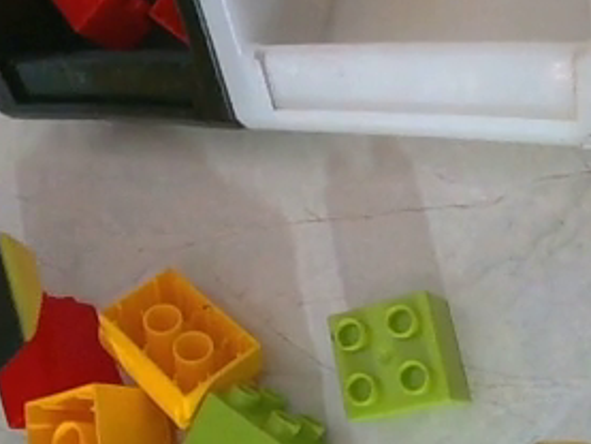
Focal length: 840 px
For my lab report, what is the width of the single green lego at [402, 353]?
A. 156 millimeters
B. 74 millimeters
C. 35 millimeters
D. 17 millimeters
C
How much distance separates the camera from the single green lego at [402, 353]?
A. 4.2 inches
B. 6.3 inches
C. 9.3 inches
C
